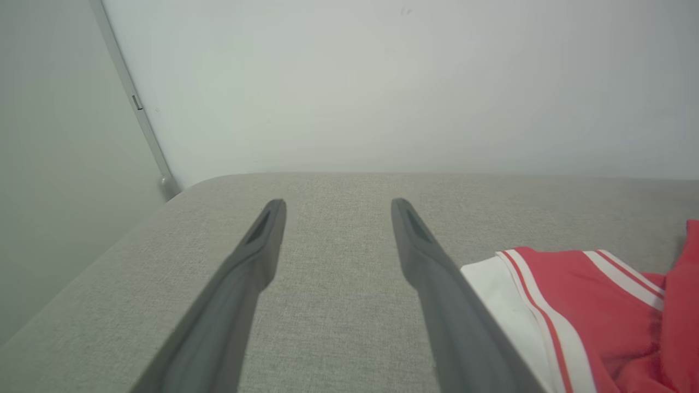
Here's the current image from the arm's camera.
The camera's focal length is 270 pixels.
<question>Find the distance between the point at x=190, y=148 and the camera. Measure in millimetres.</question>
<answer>722 millimeters</answer>
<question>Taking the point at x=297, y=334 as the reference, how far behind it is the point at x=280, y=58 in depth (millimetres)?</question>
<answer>364 millimeters</answer>
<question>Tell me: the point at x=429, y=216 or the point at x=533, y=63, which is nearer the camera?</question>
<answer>the point at x=429, y=216</answer>
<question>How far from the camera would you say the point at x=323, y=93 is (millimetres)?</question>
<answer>598 millimeters</answer>
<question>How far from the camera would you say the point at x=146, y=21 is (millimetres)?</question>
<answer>566 millimeters</answer>
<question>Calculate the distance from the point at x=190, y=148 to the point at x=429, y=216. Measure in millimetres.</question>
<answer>672 millimeters</answer>
